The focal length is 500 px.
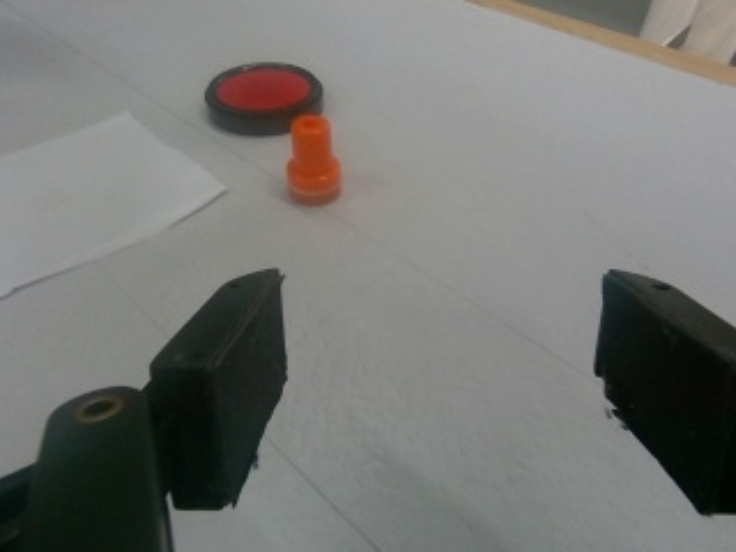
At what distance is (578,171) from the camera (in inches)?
10.42

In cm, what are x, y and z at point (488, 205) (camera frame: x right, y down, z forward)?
(6.0, -3.5, 24.4)

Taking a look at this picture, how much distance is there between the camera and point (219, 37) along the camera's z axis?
1.262 feet

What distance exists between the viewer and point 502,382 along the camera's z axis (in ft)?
0.573

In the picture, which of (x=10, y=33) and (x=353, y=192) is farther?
(x=10, y=33)

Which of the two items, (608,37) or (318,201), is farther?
(608,37)

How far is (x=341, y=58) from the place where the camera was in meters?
0.363

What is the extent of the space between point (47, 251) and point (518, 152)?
23.6 centimetres

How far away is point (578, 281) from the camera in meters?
0.208

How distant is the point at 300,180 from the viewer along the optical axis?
23.6 centimetres

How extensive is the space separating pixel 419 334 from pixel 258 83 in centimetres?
20.0

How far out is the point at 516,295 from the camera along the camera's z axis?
203 millimetres

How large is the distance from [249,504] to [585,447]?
106 mm

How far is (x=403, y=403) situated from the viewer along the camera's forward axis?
0.169 meters

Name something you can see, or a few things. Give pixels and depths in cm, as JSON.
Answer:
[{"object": "small orange stamp", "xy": [316, 162], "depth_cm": 23.1}]

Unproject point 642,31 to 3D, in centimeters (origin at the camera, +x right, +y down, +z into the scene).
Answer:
(83.4, -74.4, 145.8)

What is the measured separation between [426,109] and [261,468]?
0.236 metres

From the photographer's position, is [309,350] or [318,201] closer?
[309,350]
